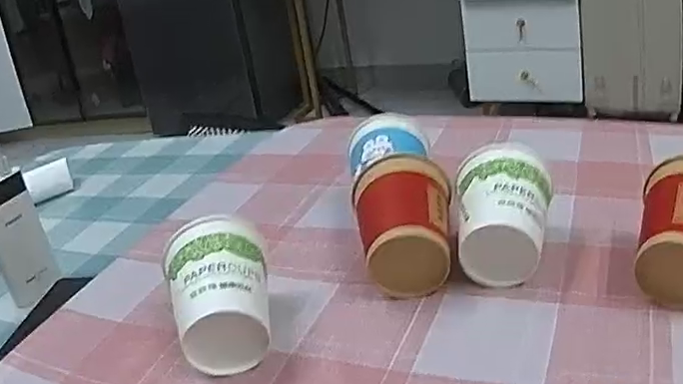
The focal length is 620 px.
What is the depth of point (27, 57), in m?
2.50
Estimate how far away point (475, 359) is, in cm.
34.1
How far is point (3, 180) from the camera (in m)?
0.61
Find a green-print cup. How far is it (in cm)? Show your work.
Position in the image: (214, 262)
Endpoints: (211, 216), (221, 376)
Size in pixels = sqrt((221 - 211)**2 + (376 - 216)**2) = 160 px
Actual size ~ 10.2 cm
Depth = focal length * actual size / size in pixels = 620 * 10.2 / 160 = 39.5 cm
